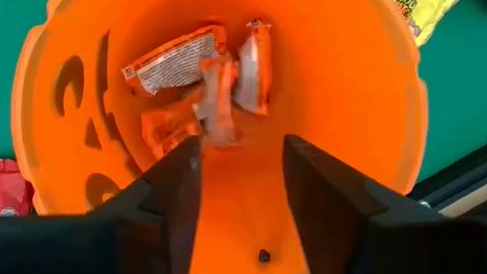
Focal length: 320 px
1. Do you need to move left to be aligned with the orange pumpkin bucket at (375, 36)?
no
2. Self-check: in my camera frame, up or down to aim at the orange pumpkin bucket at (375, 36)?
up
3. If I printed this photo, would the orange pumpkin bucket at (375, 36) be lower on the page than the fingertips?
no
